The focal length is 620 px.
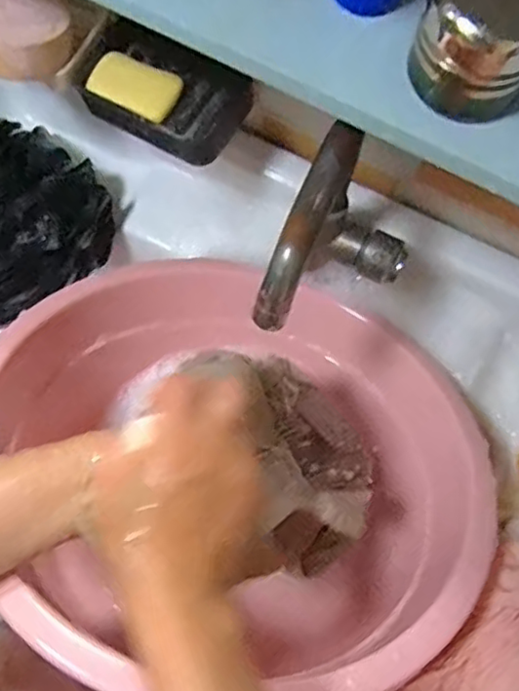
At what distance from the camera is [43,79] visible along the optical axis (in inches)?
21.40

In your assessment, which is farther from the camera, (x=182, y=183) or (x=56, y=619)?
(x=182, y=183)

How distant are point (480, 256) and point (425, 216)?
0.214 feet

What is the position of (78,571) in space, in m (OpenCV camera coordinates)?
(-0.167, 0.208, 0.540)

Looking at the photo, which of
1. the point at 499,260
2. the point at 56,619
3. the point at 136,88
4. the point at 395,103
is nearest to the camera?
the point at 56,619

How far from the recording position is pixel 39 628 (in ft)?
1.16

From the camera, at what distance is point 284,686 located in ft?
1.17

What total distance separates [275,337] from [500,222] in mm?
234

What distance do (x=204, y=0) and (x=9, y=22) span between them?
0.698 feet

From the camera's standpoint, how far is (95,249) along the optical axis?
65.1 centimetres

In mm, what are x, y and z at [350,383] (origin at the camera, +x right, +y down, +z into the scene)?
(90, 39, 616)

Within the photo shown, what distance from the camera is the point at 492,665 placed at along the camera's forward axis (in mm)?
436

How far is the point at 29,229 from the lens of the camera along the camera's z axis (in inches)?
22.86

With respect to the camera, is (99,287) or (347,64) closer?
(347,64)

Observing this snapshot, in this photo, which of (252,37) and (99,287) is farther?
(99,287)

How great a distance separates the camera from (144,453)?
0.34 meters

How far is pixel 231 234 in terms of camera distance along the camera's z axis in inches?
25.97

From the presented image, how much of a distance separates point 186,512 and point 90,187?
1.304ft

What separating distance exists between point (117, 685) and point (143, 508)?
120 mm

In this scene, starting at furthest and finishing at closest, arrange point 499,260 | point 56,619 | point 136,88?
1. point 499,260
2. point 136,88
3. point 56,619

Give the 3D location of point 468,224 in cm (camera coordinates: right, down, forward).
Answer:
(19.5, -11.0, 60.1)

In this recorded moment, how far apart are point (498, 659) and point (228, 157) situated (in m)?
0.51

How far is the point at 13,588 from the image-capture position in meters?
0.36
